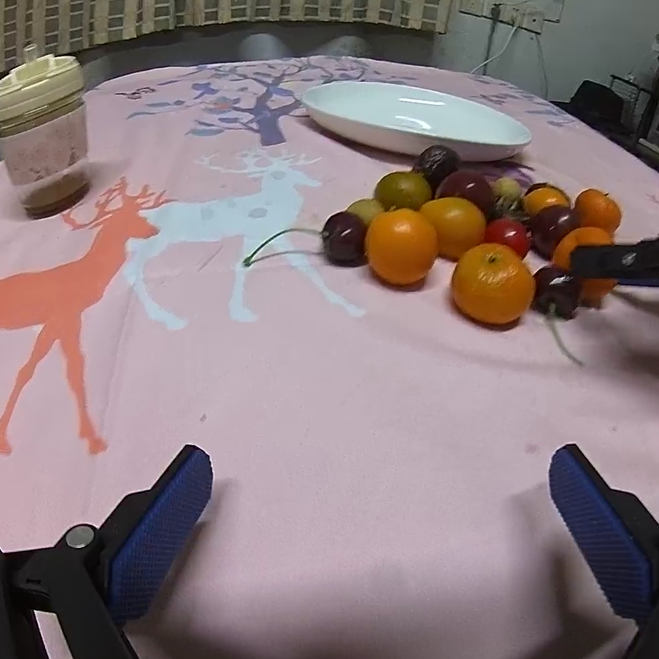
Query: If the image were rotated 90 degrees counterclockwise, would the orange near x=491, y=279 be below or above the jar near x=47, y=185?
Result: Above.
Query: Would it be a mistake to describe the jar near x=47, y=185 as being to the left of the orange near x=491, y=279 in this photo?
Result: No.
